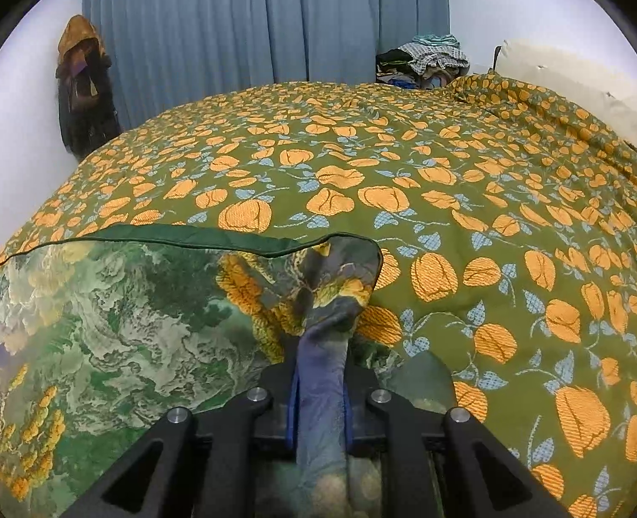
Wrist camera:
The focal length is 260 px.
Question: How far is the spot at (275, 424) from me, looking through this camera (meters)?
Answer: 0.063 meters

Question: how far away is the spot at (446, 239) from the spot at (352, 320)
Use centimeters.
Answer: 12.2 centimeters

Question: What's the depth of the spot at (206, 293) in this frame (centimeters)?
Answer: 12.2 centimeters

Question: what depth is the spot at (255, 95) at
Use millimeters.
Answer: 962 millimeters

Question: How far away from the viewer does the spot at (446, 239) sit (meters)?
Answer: 0.183 meters

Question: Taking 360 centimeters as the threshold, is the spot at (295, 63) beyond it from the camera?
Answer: No

